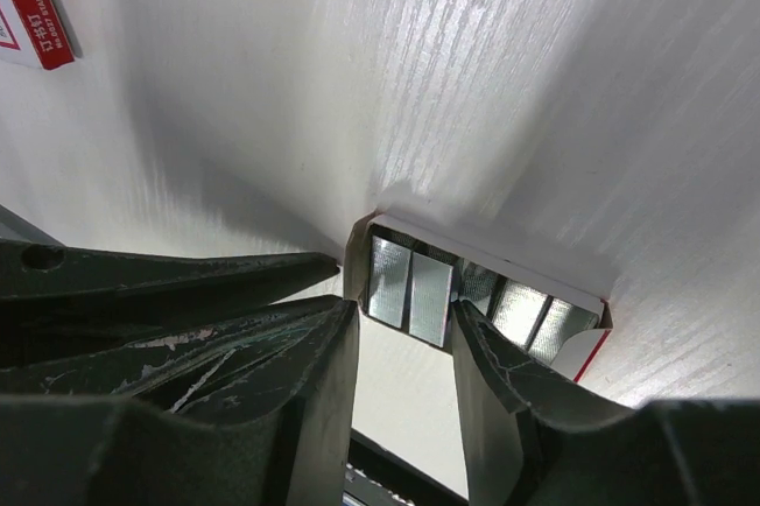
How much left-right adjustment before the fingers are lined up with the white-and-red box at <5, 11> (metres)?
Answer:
Left: 0.116 m.
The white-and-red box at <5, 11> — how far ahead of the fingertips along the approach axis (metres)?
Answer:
0.064 m.
